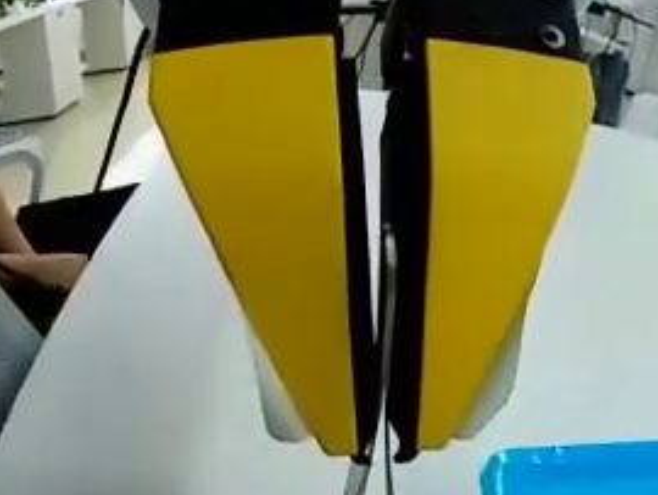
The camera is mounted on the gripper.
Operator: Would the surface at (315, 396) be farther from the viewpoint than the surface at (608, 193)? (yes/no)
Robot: no
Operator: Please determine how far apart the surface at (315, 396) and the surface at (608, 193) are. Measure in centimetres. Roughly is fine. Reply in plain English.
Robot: Straight-line distance, the surface at (315, 396) to the surface at (608, 193): 51 cm.
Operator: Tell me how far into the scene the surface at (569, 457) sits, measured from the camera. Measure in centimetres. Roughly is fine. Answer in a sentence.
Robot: The surface at (569, 457) sits 15 cm from the camera.
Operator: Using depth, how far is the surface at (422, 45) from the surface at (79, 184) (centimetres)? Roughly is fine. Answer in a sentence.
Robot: Between the surface at (422, 45) and the surface at (79, 184), the distance is 231 cm.
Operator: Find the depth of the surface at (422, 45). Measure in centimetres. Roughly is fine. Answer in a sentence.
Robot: The surface at (422, 45) appears at a camera distance of 5 cm.
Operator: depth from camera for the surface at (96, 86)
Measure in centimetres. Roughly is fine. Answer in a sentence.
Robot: The camera sees the surface at (96, 86) at a depth of 342 cm.
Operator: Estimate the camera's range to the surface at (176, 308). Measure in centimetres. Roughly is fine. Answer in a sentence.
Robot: From the viewpoint of this photo, the surface at (176, 308) is 29 cm away.
